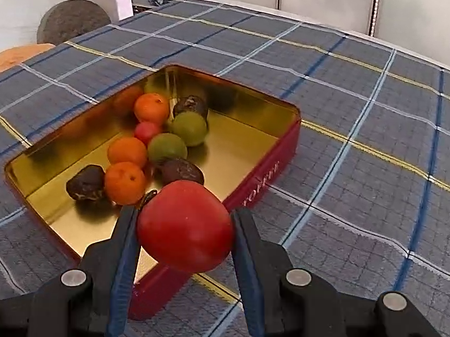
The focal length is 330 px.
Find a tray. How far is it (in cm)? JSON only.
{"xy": [254, 128], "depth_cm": 35.6}
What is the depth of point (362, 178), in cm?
28.7
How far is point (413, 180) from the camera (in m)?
0.28
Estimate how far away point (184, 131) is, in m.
0.33
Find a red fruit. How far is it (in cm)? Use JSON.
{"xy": [185, 230], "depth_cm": 10.0}
